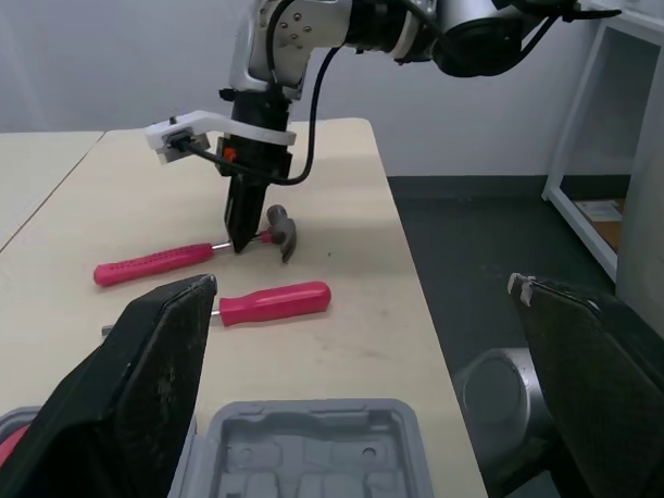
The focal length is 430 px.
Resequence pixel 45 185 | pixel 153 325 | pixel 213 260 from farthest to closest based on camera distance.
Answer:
pixel 45 185, pixel 213 260, pixel 153 325

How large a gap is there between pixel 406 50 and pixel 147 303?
315 mm

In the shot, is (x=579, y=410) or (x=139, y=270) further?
(x=139, y=270)

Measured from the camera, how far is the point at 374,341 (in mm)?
314

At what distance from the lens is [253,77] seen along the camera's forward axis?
32.8 centimetres

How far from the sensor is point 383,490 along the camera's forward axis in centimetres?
22.2

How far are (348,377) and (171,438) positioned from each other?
228 millimetres

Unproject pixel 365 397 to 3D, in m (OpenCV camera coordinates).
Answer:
(0.022, 0.096, 0.278)

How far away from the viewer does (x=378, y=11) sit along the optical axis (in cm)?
30.7

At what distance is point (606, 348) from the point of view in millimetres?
69

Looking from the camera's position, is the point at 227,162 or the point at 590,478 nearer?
the point at 590,478

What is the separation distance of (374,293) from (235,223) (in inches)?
5.30

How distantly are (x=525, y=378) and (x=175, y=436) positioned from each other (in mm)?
322

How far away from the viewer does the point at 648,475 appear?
2.45 inches

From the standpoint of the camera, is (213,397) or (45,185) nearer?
(213,397)

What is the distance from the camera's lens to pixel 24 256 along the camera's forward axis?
39.7 cm

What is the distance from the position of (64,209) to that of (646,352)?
52.2 centimetres

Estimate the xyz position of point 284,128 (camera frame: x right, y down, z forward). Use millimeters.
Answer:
(-38, -98, 350)

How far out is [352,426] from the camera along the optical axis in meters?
0.248

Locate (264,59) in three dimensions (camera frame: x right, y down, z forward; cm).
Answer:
(-5.0, -14.2, 32.0)

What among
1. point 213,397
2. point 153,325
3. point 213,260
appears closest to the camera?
point 153,325

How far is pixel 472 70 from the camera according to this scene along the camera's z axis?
316mm
